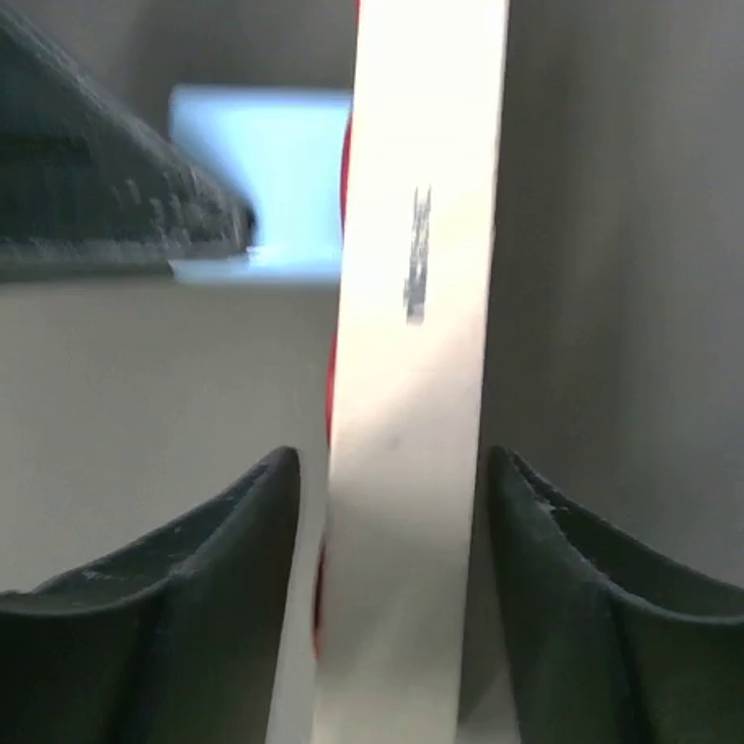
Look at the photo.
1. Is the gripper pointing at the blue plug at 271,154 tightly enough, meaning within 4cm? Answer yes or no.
No.
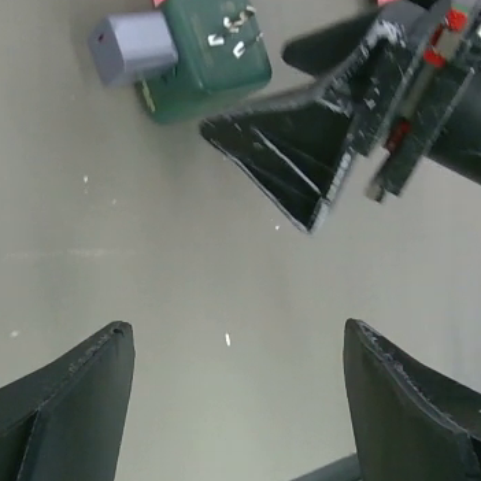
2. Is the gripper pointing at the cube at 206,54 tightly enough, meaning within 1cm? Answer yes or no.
No.
